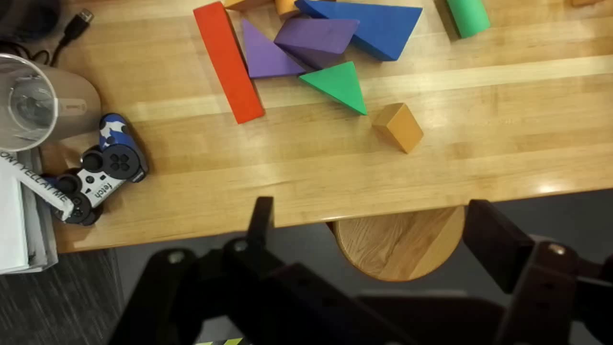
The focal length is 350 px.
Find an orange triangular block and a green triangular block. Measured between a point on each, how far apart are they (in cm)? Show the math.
Orange triangular block: at (403, 128), depth ≈ 46.6 cm
Green triangular block: at (339, 86), depth ≈ 45.9 cm
Difference in the image plane ≈ 10.1 cm
Depth difference = 46.6 - 45.9 = 0.7 cm
Straight-line distance = √(difference in the image plane² + depth difference²) = √(10.1² + 0.7²) = 10.1 cm
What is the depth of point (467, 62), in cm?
50.5
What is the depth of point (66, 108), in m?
0.37
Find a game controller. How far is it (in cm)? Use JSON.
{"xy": [96, 179], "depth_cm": 45.3}
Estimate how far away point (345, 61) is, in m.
0.48
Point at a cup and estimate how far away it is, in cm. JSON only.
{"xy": [76, 103], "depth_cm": 39.6}
